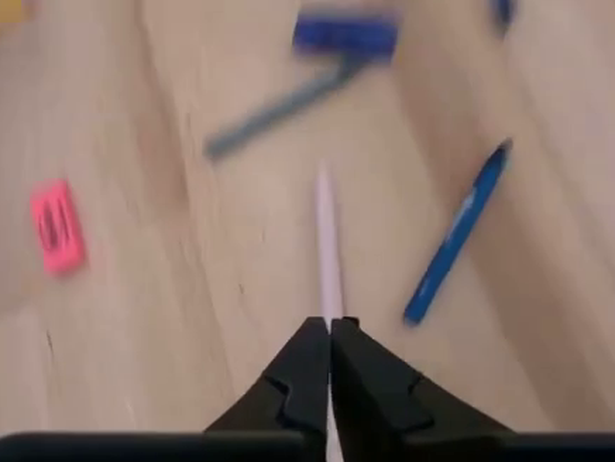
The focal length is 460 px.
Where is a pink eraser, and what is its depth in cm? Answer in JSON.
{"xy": [55, 216], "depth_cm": 23.5}
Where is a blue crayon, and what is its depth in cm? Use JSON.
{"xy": [484, 182], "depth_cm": 19.1}
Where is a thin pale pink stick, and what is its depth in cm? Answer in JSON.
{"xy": [330, 274], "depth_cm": 20.1}
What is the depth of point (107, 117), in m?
0.249
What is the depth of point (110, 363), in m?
0.216
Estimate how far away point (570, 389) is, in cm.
17.2
